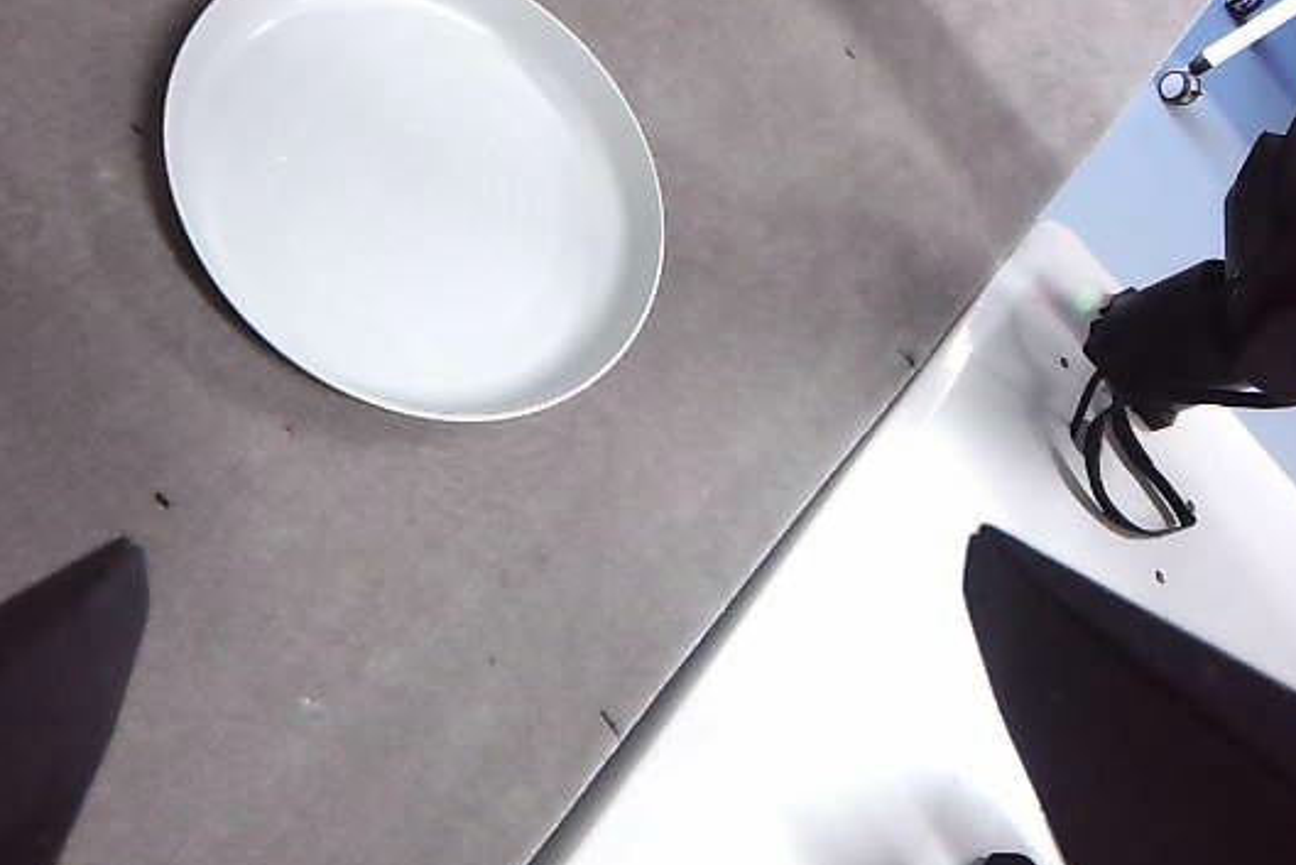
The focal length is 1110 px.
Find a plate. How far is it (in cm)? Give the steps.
Position in the image: (412, 172)
Endpoints: (203, 13), (624, 350)
Apparent size = √((624 - 203)² + (350 - 13)²) = 539 px
Actual size ≈ 18.6 cm
Distance from the camera = focal length · actual size / apparent size = 1110 · 18.6 / 539 = 38.3 cm
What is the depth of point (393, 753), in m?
0.330
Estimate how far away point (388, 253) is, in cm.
38.7
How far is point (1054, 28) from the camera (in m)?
0.659
